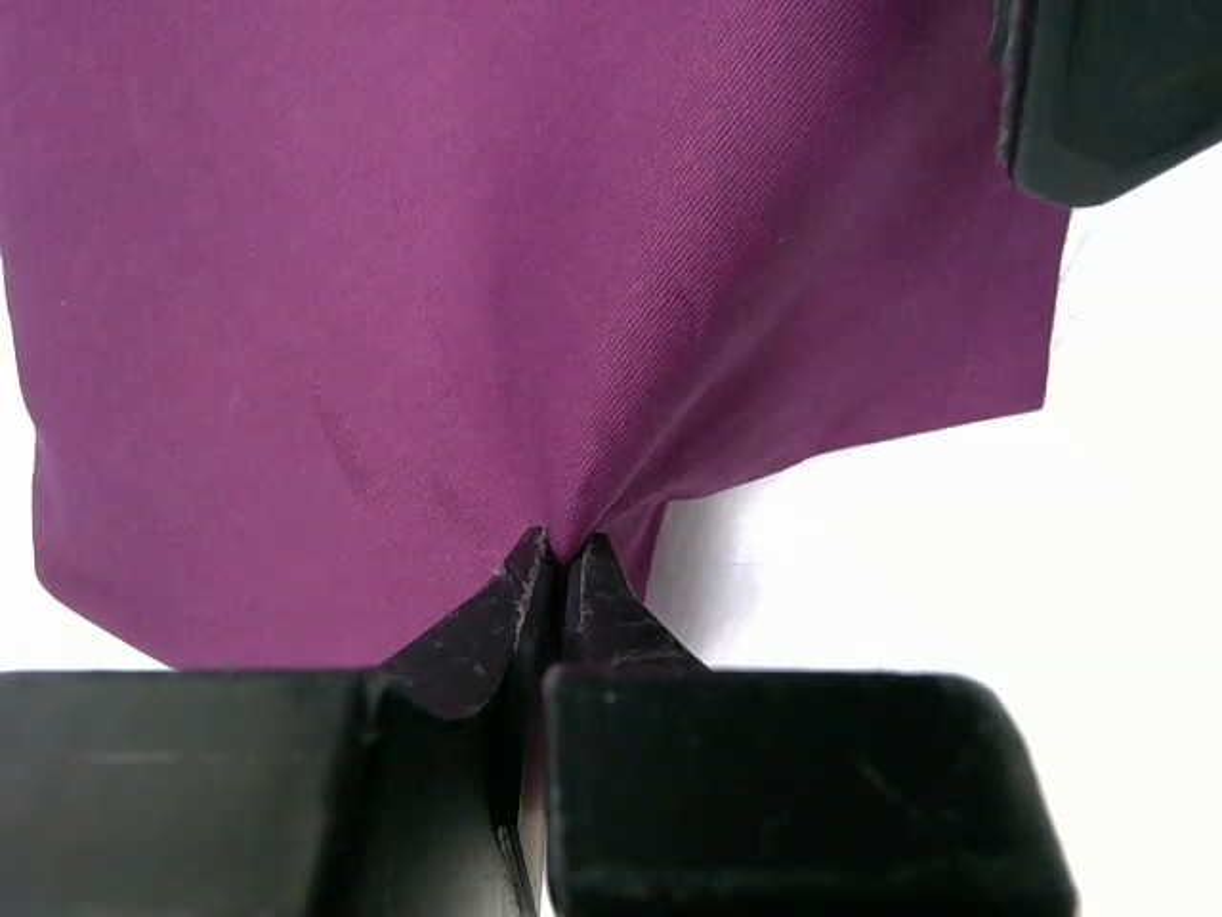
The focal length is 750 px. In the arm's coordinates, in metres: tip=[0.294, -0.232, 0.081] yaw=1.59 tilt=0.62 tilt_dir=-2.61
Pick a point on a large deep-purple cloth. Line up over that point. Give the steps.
Large deep-purple cloth: at (388, 285)
Going straight down, the gripper lands at: (600, 514)
Error right in the picture ≈ -0.049 m
Error up in the picture ≈ 0.048 m
Picture right, in the arm's axes = (cos(yaw), sin(yaw)) = (cos(1.59), sin(1.59)) = (-0.019, 1.000)
Picture up, in the arm's axes = (-sin(yaw), cos(yaw)) = (-1.000, -0.019)
Move = error right * picture right + error up * picture up = -0.049 * (-0.019, 1.000) + 0.048 * (-1.000, -0.019) = (-0.047, -0.050) m
Goal = tip + move = (0.294, -0.232) + (-0.047, -0.050) = (0.247, -0.282) m
Length of the move = sqrt((-0.047)^2 + (-0.050)^2) = 0.069 m
Lined up to begin with (within 0.02 m)? 0.069 >= 0.02, so no
